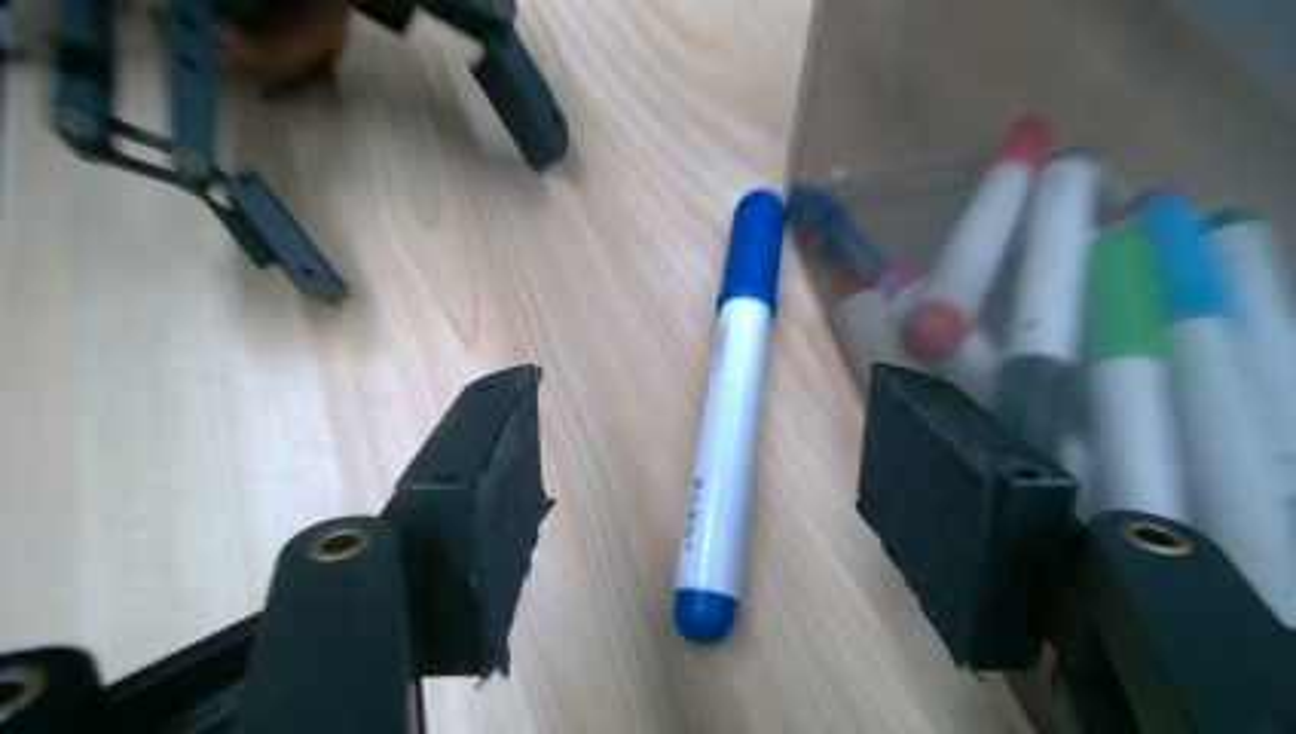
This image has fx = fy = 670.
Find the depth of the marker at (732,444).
164 millimeters
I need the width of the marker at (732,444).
14 millimeters
